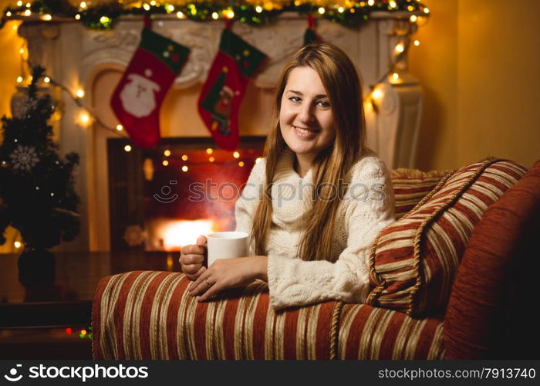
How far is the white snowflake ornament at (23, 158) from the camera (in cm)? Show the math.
Opposite edges: (9, 158), (39, 158)
Physical size ~ 11.4 cm
Size in pixels = 39 - 9 = 30 px
Focal length ~ 500 px
Depth = focal length * physical size / size in pixels = 500 * 11.4 / 30 = 190.0 cm
